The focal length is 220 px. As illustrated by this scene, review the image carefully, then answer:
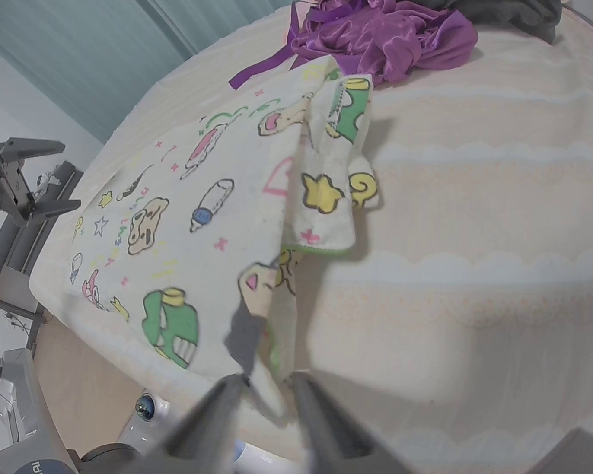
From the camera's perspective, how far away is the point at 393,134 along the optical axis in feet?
0.487

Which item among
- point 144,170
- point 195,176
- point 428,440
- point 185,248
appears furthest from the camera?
point 144,170

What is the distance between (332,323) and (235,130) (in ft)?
0.404

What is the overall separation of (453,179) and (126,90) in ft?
7.485

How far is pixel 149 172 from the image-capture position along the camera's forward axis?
0.547 ft

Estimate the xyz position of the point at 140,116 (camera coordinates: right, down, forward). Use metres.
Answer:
(-0.562, -0.472, 0.668)

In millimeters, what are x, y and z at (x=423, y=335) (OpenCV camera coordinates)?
(56, 41, 86)

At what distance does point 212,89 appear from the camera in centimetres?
38.2

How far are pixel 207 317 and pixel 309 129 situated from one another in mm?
99

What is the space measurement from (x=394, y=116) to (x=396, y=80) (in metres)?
0.047

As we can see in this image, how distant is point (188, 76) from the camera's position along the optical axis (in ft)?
2.097

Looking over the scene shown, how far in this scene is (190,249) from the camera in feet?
0.343

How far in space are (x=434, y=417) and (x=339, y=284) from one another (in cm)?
7.5

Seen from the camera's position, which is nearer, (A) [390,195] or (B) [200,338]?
(B) [200,338]

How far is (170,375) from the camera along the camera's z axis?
0.120 m

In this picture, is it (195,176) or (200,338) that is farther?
(195,176)

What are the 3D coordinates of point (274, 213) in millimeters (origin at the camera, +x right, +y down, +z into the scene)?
(-9, -9, 88)

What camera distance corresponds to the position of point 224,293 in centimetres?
8.7

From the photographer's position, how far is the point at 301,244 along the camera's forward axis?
0.094 meters

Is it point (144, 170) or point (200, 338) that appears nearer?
point (200, 338)

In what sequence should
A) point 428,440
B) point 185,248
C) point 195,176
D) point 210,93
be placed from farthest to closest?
1. point 210,93
2. point 195,176
3. point 185,248
4. point 428,440

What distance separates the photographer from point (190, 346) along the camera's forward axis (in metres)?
0.088

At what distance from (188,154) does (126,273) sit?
96 millimetres
